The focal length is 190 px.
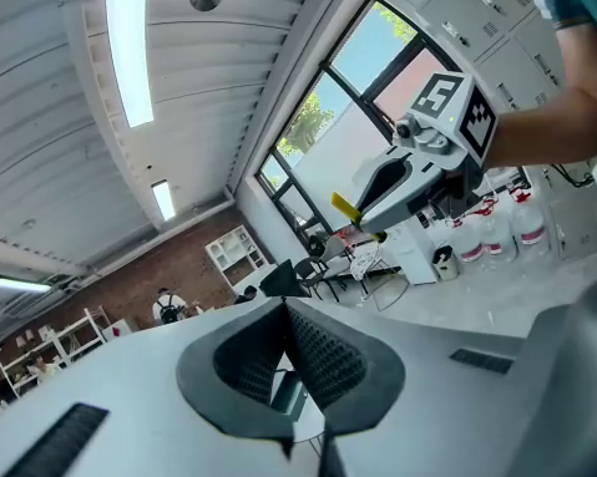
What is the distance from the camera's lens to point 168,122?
6.729 feet

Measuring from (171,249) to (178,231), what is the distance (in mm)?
551

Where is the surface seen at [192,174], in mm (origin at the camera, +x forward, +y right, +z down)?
(3614, -2347, -1360)

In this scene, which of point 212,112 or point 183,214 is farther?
point 183,214

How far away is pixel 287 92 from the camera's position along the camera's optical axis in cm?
251.1

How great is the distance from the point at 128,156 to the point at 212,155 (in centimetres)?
173.6

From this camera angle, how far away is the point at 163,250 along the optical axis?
14.340 feet

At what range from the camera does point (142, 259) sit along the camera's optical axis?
4.046 metres

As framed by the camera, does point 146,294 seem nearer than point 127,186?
No

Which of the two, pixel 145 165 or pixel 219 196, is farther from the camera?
pixel 219 196

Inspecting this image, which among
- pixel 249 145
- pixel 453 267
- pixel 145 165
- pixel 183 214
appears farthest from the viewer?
pixel 183 214

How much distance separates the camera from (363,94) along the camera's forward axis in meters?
2.207

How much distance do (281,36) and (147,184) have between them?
3.496 metres

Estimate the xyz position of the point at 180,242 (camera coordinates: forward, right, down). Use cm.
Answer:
(462.7, -322.9, 18.7)

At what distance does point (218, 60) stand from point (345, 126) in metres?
2.163

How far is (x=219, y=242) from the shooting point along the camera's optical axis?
5.151 m

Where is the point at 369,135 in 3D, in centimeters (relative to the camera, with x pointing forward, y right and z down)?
(257.1, 113.9, -157.2)

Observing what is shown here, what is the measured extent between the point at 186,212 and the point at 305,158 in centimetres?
362.0

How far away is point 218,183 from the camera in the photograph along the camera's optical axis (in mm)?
4767

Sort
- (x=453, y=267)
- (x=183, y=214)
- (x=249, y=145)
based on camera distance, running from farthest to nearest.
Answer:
1. (x=183, y=214)
2. (x=249, y=145)
3. (x=453, y=267)

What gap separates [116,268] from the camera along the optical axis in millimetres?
3598

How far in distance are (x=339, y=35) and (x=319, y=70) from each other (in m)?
0.642

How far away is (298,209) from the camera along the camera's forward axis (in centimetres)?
459.2
